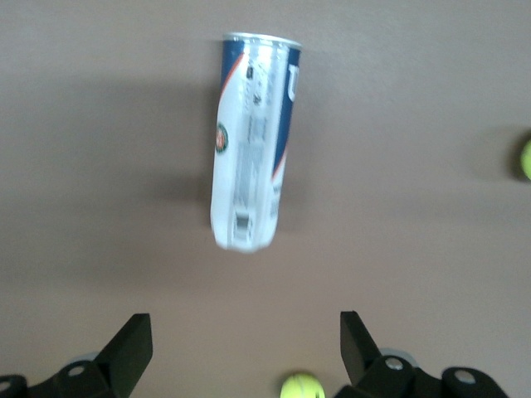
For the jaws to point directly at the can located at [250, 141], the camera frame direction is up.
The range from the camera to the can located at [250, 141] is thirty centimetres.
